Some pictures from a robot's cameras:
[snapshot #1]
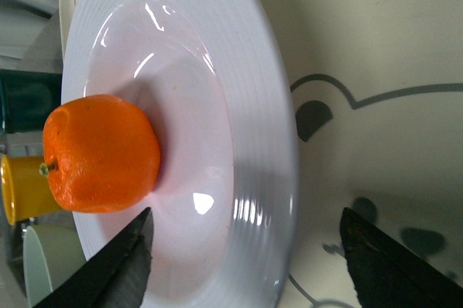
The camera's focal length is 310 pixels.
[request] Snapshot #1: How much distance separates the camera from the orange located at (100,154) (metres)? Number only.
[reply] 0.161
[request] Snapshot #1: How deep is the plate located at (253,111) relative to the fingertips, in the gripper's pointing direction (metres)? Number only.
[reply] 0.018
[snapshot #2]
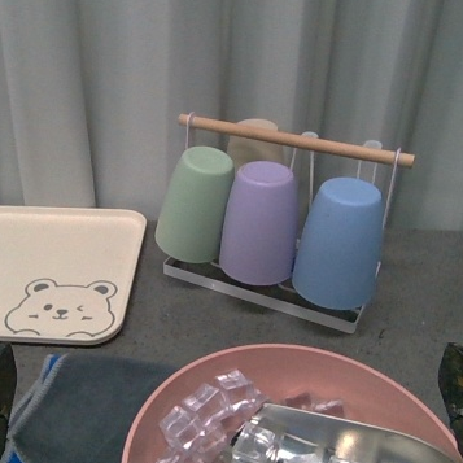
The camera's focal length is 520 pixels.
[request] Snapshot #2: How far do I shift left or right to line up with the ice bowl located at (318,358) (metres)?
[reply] right by 0.093
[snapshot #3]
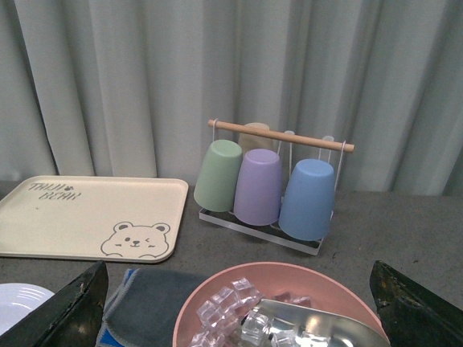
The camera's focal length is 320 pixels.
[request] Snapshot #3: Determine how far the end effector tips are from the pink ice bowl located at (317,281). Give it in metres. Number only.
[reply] 0.289
